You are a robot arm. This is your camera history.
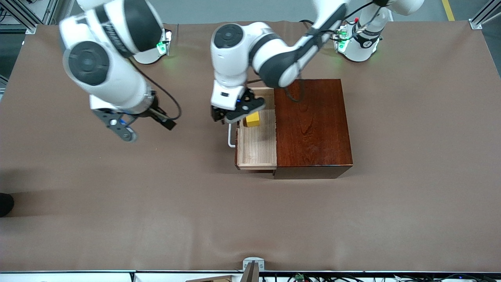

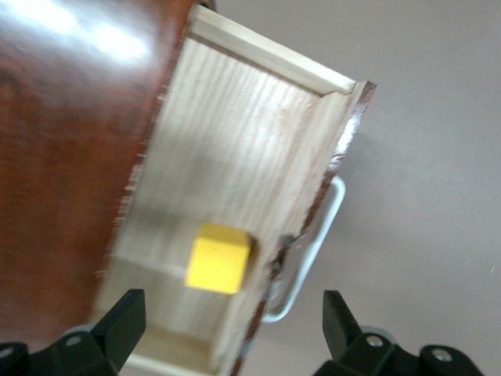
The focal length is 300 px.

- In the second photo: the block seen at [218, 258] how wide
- 53 mm
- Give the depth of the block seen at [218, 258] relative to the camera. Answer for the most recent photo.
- 288 mm
